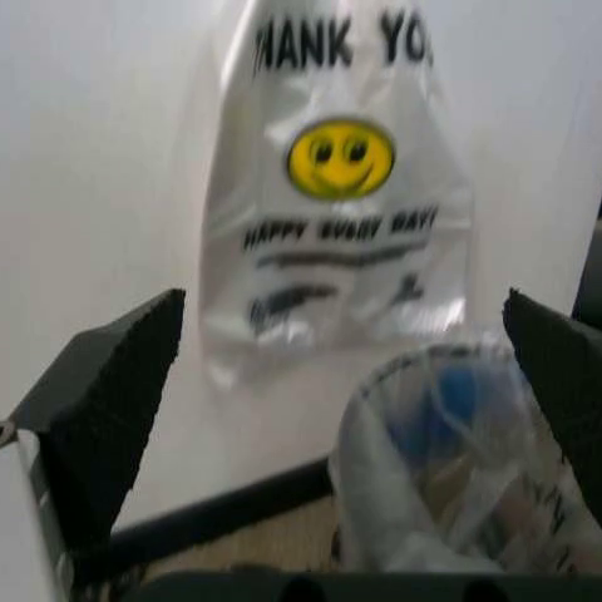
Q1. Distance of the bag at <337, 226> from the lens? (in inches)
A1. Roughly 17.1 inches from the viewpoint.

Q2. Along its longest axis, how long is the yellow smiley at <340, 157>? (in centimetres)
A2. I'd put the yellow smiley at <340, 157> at 10.8 centimetres.

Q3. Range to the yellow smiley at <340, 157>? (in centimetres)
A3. 41.8 centimetres or so.

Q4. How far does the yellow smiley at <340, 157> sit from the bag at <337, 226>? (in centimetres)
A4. Estimated: 5.3 centimetres.

